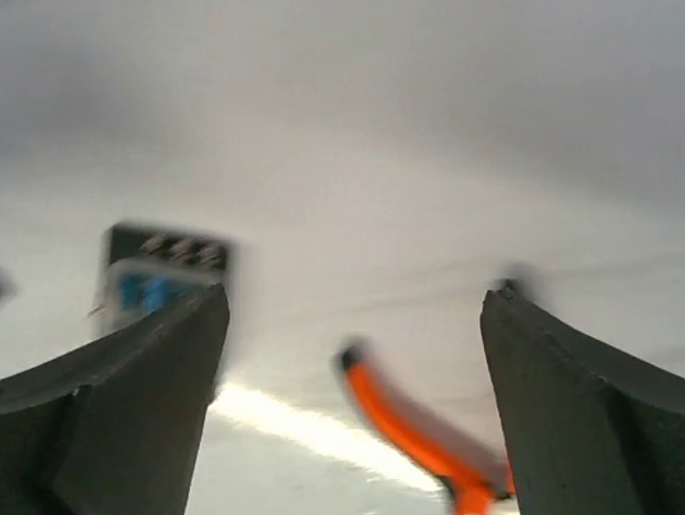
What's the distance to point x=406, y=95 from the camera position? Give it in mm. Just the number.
250
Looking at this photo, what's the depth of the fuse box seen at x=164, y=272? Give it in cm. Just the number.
29.1
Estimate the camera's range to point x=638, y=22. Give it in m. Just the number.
0.222
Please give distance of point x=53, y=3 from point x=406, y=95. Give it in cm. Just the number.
20.1
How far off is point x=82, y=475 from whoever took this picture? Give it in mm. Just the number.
77
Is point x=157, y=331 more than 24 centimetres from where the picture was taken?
No
